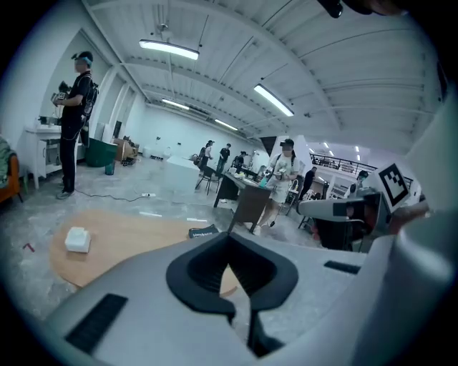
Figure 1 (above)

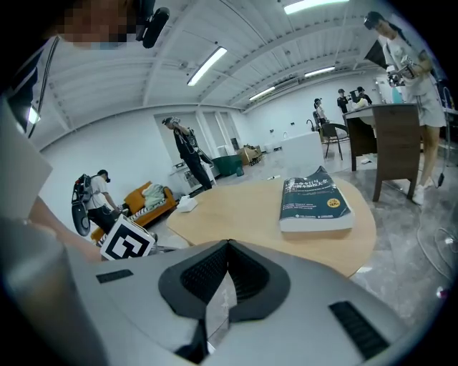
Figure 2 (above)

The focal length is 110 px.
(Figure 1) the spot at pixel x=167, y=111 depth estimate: 12 feet
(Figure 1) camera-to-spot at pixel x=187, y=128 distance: 14 feet
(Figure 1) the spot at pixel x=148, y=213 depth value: 4 feet
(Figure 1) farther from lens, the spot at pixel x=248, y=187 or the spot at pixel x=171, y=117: the spot at pixel x=171, y=117
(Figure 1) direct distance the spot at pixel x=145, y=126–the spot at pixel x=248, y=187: 17 feet
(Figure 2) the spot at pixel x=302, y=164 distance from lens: 6 feet
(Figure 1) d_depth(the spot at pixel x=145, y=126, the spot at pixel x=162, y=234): 11 feet
